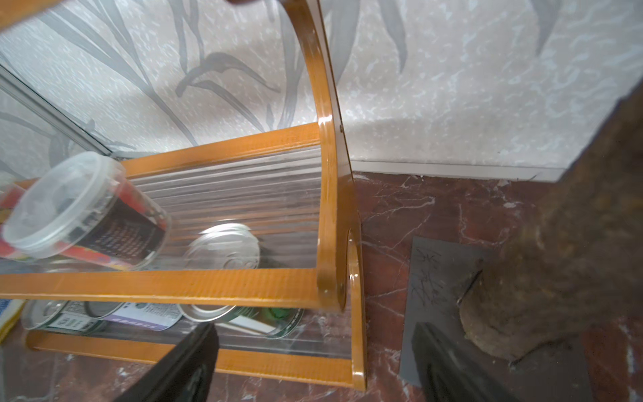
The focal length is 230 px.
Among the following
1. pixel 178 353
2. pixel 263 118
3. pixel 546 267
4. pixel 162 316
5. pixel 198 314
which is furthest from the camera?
pixel 263 118

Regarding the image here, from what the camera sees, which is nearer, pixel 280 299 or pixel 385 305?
pixel 280 299

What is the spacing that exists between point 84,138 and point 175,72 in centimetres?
48.7

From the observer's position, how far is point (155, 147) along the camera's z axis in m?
0.590

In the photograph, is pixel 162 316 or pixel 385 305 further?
pixel 162 316

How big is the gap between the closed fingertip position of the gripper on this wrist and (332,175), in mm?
77

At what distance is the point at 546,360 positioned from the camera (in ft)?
0.652

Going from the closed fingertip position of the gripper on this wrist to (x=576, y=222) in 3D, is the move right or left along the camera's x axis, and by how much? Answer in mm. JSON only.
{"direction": "right", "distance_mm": 103}

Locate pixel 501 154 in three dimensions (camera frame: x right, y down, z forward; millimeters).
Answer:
(264, -63, 318)

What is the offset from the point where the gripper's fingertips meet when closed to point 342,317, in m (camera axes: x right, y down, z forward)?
(0.032, 0.073, 0.166)

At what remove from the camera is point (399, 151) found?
36.6 centimetres

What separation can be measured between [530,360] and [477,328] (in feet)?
0.208

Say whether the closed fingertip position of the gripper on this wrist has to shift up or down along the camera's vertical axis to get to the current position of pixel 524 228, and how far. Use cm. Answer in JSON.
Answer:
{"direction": "up", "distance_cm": 3.7}

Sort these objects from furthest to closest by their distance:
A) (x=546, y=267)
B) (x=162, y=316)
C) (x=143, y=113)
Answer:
(x=143, y=113) → (x=162, y=316) → (x=546, y=267)

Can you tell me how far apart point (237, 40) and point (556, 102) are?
15.28 inches

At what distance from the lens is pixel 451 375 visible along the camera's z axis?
7.0 cm

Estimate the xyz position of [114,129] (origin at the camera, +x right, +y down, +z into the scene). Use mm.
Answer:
(-515, -175, 582)

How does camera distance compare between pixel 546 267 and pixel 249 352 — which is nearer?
pixel 546 267

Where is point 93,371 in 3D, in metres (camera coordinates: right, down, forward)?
(-0.308, 0.219, 0.314)

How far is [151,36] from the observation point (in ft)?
1.101

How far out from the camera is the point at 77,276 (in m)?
0.192

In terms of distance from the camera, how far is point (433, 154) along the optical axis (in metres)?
0.351

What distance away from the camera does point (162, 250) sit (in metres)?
0.185

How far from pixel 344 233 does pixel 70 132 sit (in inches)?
33.21

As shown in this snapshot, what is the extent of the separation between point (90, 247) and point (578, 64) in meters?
0.439

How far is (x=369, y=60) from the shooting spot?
0.901 ft

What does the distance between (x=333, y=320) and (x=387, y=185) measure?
19.1 cm
